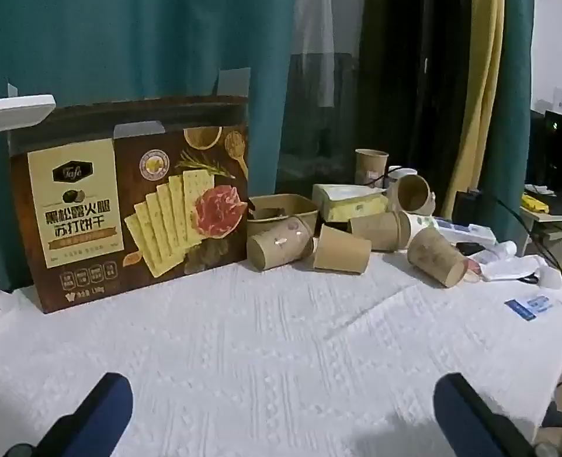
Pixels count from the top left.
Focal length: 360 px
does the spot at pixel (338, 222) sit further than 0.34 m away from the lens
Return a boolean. true
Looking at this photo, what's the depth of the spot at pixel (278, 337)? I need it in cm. Looks like 40.1 cm.
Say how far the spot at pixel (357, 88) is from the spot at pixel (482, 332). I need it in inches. Approximately 45.5 in.
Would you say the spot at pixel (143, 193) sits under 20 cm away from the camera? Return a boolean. false
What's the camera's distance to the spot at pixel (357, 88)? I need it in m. The camera is 1.335 m from the spot at pixel (357, 88).
